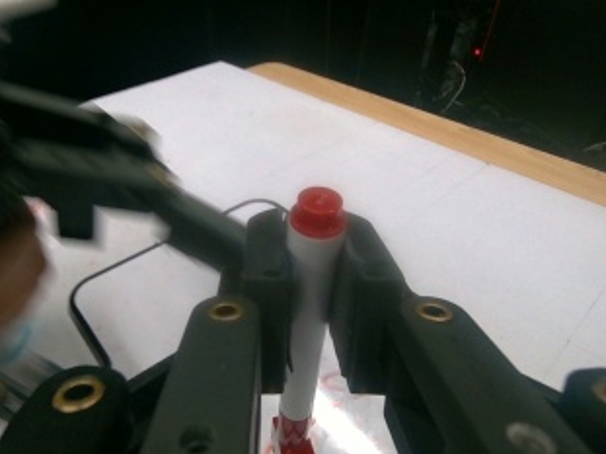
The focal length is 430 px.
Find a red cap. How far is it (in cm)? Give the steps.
Location: (318, 215)
Opposite edges: (291, 213), (343, 213)
Span in the image = 343 - 291 = 52 px
Physical span ~ 1.1 cm
Distance = focal length * physical span / span in the image = 430 * 1.1 / 52 = 9.1 cm
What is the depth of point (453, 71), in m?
1.724
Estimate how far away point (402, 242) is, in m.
0.294
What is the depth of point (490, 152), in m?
0.425
